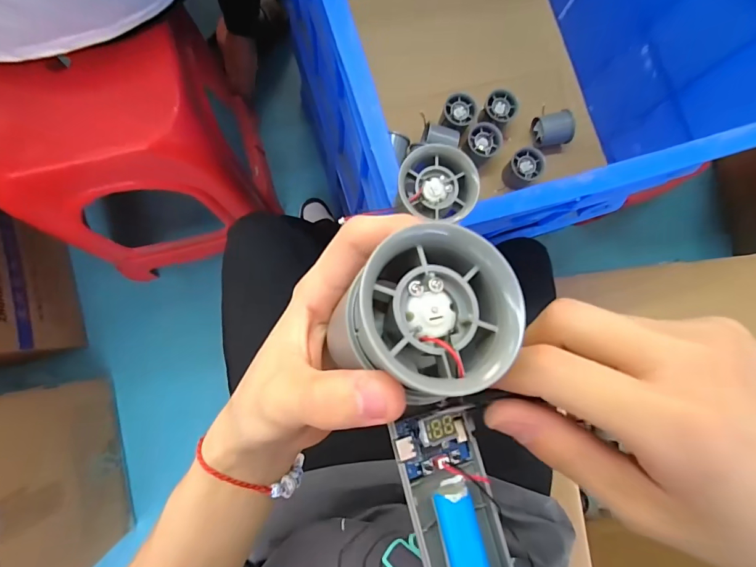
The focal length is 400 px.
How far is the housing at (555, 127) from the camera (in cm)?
68.3
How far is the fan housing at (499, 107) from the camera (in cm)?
68.0
